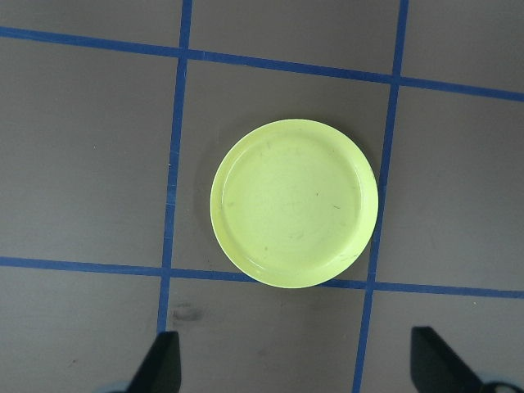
Does the yellow plate located at (295, 198) surpass 28 cm in width?
No
